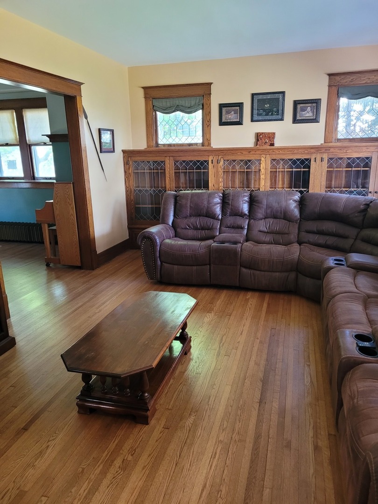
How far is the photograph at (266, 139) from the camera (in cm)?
528.9
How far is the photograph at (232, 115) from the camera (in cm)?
542.7
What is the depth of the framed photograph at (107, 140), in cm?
516.3
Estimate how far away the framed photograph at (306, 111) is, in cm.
515.3
